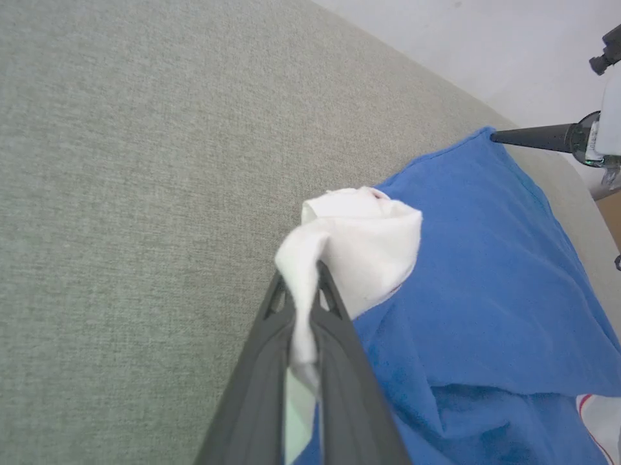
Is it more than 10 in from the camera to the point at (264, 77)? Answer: no
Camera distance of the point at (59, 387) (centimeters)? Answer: 11.1 cm
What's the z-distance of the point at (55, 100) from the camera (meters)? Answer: 0.141 m
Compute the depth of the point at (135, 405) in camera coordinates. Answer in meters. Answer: 0.121 m
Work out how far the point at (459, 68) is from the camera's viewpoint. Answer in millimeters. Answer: 575 mm
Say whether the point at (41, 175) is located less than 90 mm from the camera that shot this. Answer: no
